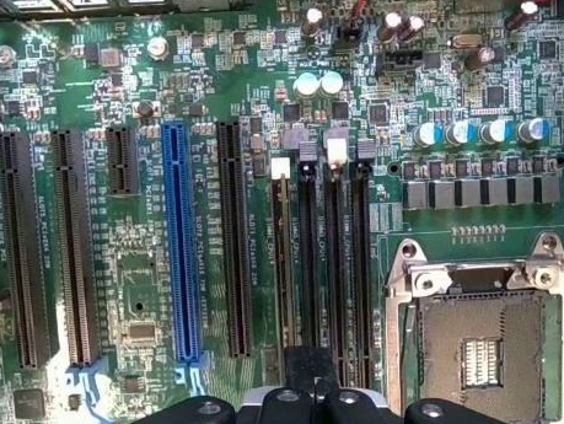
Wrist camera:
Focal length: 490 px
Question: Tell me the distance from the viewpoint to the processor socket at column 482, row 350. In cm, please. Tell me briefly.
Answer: 19.5 cm or so.

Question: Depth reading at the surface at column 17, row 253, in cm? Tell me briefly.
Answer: 18.0 cm from the camera.

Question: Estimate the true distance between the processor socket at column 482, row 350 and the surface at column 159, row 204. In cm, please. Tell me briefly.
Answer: About 14.2 cm apart.

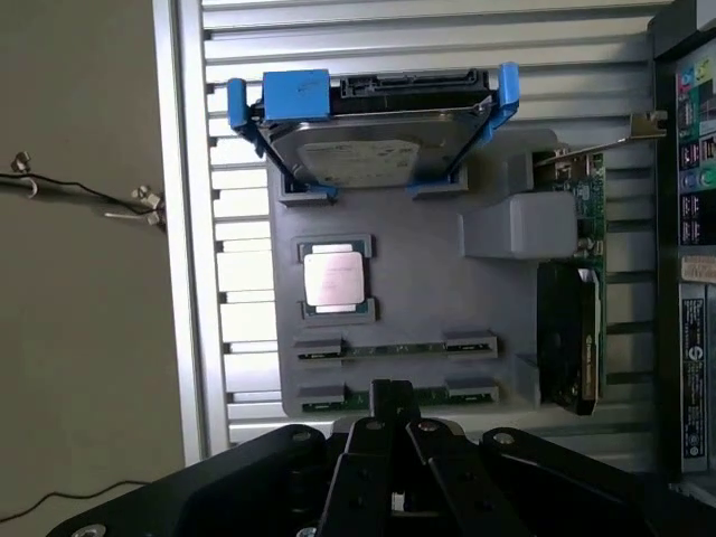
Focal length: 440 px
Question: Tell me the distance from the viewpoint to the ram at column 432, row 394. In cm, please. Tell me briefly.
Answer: 32.6 cm or so.

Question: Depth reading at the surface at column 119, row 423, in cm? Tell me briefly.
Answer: 122.2 cm from the camera.

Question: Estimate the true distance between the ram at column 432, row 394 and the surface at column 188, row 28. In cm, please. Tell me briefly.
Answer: About 33.4 cm apart.

